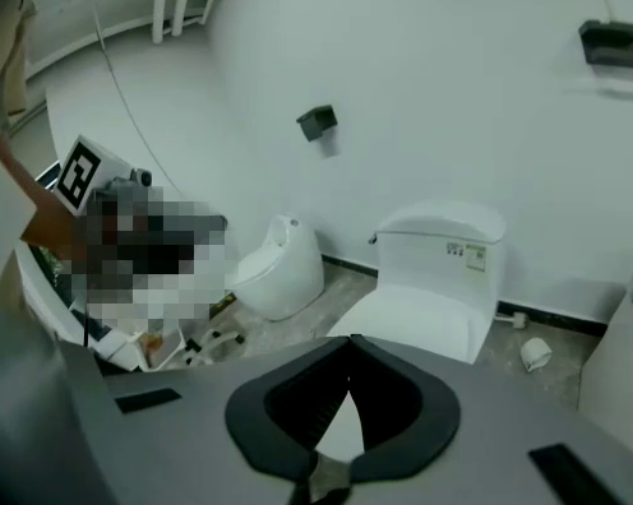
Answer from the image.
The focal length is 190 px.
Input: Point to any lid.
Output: x=420, y=319
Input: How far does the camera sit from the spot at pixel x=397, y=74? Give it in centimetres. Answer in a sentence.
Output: Its depth is about 47.5 centimetres.
